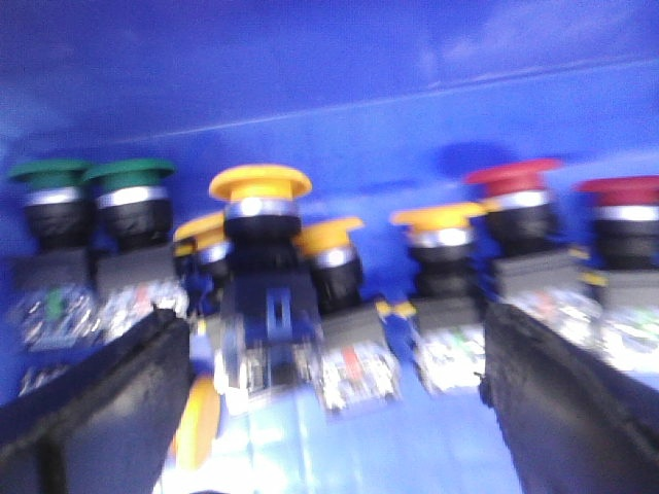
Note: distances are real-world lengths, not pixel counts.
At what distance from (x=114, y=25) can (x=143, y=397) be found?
0.110 m

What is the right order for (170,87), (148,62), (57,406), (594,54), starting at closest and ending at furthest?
(57,406) → (148,62) → (170,87) → (594,54)

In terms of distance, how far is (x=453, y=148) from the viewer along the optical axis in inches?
9.18

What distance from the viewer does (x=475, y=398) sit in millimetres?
223

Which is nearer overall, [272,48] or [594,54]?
[272,48]

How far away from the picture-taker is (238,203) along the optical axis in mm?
180

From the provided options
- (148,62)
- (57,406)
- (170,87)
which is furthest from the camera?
(170,87)

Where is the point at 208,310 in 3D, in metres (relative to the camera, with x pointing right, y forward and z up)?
(-0.050, 0.208, -0.035)

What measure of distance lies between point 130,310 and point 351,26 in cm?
13.7

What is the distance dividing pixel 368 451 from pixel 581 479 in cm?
16.0

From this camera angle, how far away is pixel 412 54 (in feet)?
0.630

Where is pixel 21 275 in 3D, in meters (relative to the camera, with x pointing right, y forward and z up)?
(-0.125, 0.205, -0.021)

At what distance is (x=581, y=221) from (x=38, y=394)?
217 millimetres

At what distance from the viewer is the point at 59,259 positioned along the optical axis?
0.205 m

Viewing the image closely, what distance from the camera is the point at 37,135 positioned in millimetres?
215

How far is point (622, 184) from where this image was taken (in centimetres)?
19.9

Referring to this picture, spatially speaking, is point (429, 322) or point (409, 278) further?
point (409, 278)

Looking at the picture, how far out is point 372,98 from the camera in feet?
0.759

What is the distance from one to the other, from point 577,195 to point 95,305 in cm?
21.1

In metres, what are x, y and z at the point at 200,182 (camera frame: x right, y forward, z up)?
(-0.060, 0.235, 0.019)

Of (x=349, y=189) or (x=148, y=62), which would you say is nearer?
(x=148, y=62)

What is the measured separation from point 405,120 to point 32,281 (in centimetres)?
17.3

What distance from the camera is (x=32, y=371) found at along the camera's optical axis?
20.7 cm
